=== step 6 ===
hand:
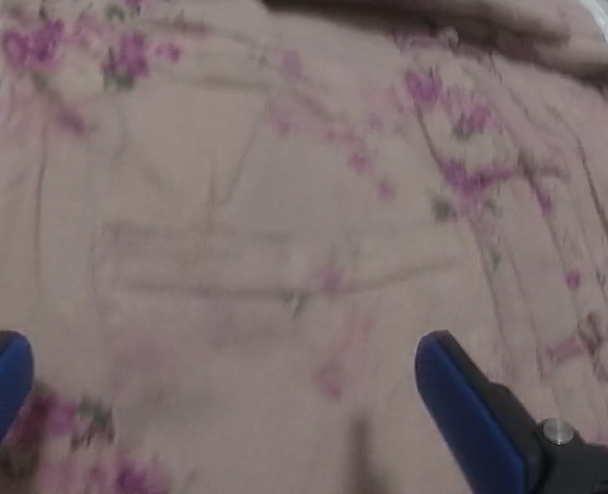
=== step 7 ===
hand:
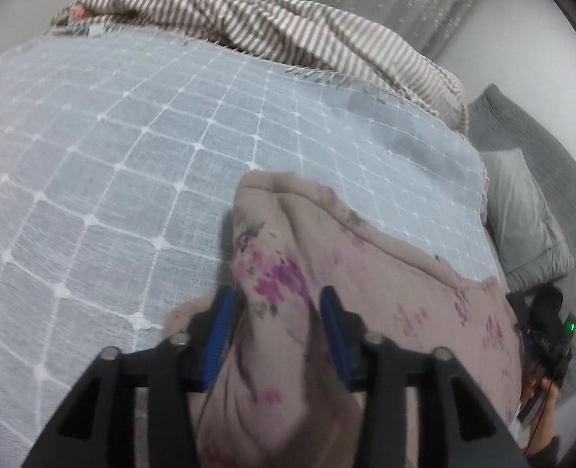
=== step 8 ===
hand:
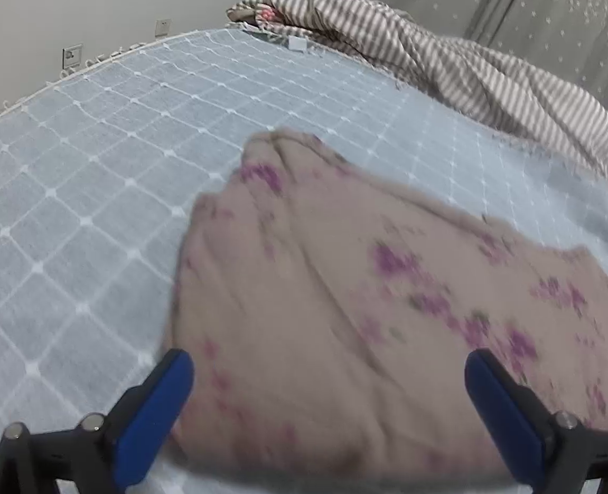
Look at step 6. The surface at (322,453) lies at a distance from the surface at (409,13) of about 265 mm.
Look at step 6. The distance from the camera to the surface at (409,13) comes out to 272 mm.
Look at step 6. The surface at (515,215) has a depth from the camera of 229 mm.
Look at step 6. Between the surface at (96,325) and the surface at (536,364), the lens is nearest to the surface at (96,325).
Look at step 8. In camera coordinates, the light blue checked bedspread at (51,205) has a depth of 248 mm.
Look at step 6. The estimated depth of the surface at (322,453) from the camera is 142 mm.
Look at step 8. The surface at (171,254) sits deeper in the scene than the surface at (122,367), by 67 mm.
